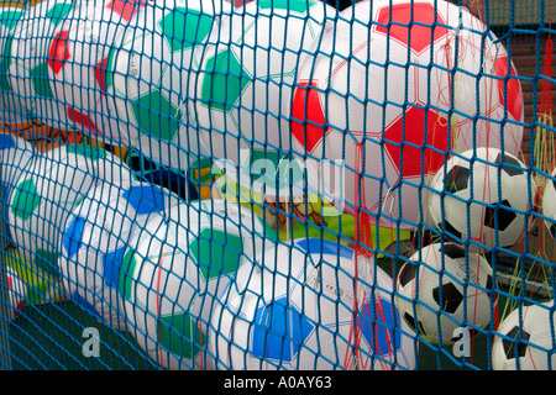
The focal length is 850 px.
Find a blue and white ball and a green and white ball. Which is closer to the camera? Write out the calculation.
Blue and white ball: pixel (310, 314), depth ≈ 172.9 cm
Green and white ball: pixel (185, 277), depth ≈ 190.7 cm
Compare the depths: 172.9 < 190.7
Closer to the camera: blue and white ball
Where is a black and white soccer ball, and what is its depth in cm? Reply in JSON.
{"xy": [482, 199], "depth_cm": 156.8}
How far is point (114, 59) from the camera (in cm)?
202.0
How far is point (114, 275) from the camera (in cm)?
211.7
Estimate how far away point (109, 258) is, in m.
2.135
